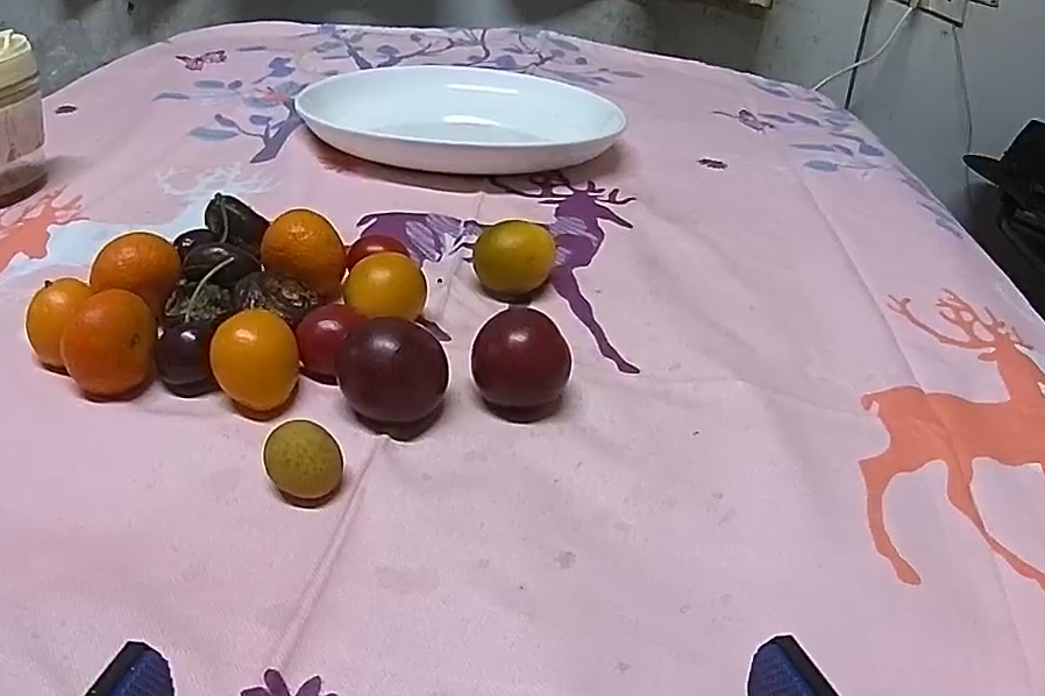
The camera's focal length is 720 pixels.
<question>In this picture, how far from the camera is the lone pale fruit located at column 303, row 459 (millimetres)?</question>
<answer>Approx. 231 mm.</answer>
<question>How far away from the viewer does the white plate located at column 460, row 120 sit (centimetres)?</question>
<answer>Approx. 56.0 cm.</answer>
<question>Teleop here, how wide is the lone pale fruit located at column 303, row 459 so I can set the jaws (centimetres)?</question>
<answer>Approx. 3.0 cm.</answer>
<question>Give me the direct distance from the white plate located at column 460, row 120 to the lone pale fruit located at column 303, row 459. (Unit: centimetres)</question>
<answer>Approx. 43.4 cm.</answer>
